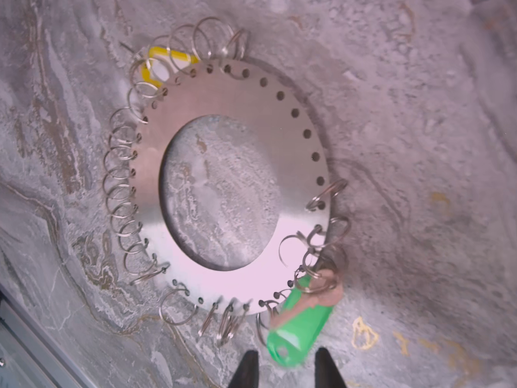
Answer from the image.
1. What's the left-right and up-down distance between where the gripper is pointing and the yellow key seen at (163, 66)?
2.9 inches to the left, 3.7 inches up
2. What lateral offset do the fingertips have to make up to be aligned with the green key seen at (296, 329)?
0.3 inches to the right
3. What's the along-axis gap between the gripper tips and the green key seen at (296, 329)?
1.1 inches
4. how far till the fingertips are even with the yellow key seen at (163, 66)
4.8 inches
